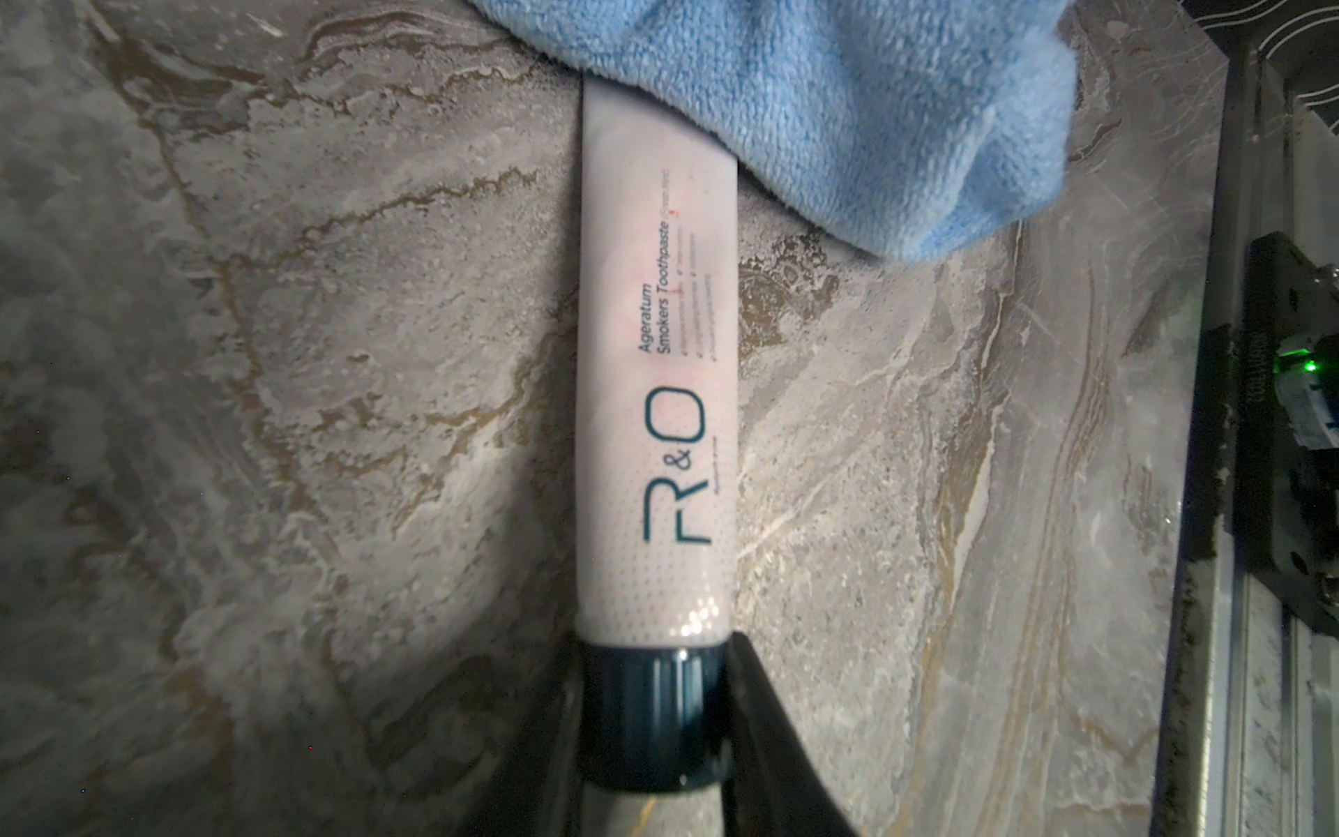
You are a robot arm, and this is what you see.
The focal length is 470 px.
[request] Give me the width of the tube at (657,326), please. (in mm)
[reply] 34
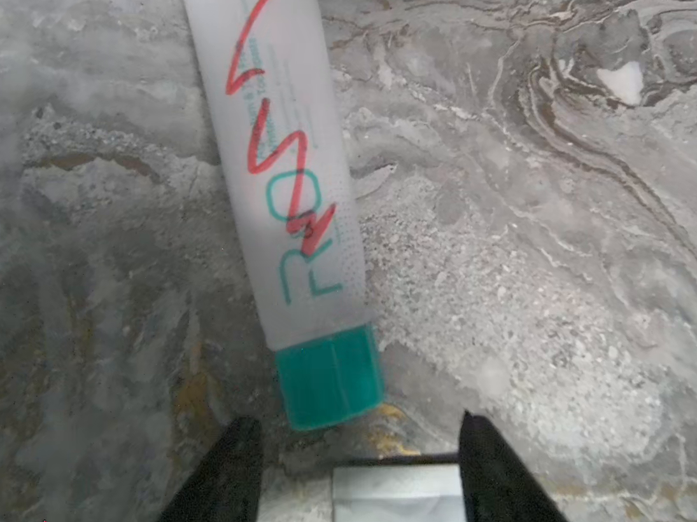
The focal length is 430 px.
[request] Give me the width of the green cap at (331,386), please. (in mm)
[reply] 29
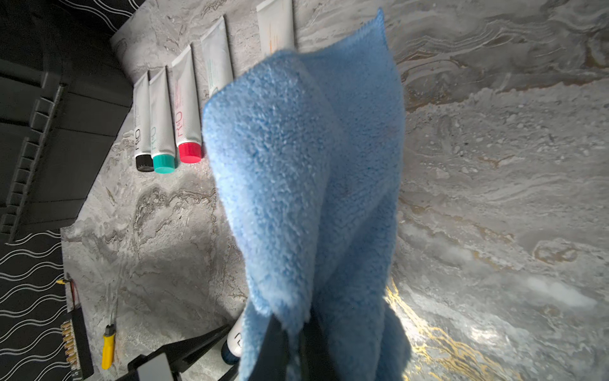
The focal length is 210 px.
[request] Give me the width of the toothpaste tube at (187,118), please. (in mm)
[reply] 35
